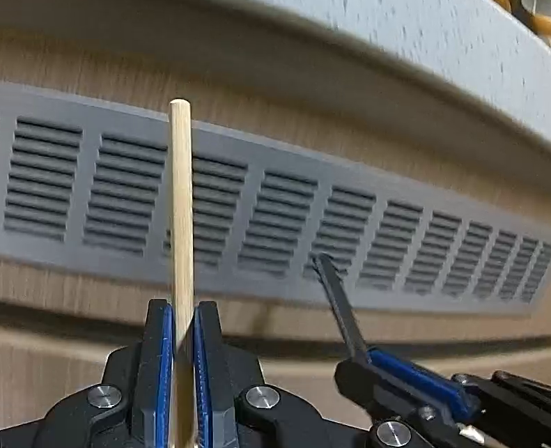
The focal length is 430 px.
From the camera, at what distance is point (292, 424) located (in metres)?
0.075

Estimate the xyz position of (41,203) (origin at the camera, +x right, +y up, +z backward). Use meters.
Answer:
(-0.102, 0.008, -0.168)

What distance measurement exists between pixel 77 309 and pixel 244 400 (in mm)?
147

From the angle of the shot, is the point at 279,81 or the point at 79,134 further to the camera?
the point at 279,81

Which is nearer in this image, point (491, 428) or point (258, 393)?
point (258, 393)

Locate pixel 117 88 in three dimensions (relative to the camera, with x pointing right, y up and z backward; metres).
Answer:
(-0.064, 0.057, -0.163)

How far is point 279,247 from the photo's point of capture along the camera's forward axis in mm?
219

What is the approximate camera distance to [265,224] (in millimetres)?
211

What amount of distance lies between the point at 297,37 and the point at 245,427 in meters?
0.156

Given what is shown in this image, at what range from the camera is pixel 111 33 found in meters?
0.153

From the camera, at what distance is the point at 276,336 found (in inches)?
9.62

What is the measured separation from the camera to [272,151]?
0.650ft

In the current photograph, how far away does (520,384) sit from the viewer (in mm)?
165

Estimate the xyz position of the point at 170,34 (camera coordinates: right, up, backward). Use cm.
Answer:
(-4.1, 7.9, -16.2)

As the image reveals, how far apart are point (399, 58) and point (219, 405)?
0.161 m

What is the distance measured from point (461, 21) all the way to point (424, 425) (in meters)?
0.176

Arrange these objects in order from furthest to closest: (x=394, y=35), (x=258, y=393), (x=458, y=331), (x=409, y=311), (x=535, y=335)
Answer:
(x=535, y=335)
(x=458, y=331)
(x=409, y=311)
(x=394, y=35)
(x=258, y=393)

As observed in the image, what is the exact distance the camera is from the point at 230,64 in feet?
0.577

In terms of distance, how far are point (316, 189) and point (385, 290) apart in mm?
88

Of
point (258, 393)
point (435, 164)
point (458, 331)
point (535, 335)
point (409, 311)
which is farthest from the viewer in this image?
point (535, 335)

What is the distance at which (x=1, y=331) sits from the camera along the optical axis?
19.3cm

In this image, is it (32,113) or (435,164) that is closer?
(32,113)

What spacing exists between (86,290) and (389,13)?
19.1 cm
